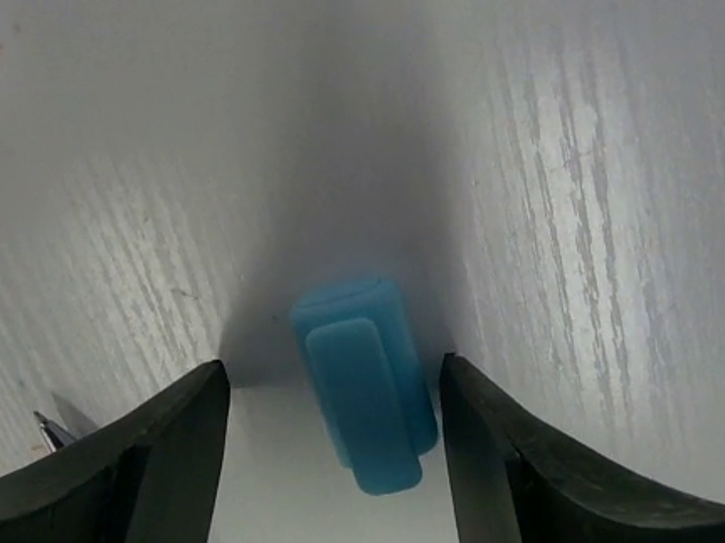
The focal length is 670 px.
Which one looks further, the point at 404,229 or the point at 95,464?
the point at 404,229

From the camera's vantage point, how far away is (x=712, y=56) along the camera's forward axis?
0.13m

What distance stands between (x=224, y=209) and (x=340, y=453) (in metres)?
0.06

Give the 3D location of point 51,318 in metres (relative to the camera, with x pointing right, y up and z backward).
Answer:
(-0.070, -0.011, -0.149)

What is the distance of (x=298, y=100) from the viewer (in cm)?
13.1

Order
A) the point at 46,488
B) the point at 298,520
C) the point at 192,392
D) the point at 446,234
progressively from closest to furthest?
the point at 46,488
the point at 192,392
the point at 446,234
the point at 298,520

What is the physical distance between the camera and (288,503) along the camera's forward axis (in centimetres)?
16.2

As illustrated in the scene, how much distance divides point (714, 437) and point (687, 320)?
0.03m

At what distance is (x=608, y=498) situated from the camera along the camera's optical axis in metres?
0.07

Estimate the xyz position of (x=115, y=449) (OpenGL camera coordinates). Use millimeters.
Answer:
(-34, -25, -91)

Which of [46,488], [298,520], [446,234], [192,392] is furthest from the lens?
[298,520]

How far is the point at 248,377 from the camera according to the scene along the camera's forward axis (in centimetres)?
15.1

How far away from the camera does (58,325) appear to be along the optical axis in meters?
0.15

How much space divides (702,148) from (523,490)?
0.291 feet

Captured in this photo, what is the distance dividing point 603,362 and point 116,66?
0.12m

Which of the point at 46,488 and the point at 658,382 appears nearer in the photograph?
the point at 46,488

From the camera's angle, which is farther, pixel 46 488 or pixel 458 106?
pixel 458 106

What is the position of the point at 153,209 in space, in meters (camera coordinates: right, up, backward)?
(-0.044, 0.013, -0.139)

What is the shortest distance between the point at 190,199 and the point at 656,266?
98mm

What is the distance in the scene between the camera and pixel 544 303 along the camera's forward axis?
14.3cm

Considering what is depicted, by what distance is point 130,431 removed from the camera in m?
0.10

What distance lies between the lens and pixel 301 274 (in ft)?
0.47

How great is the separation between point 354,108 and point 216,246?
0.04 metres
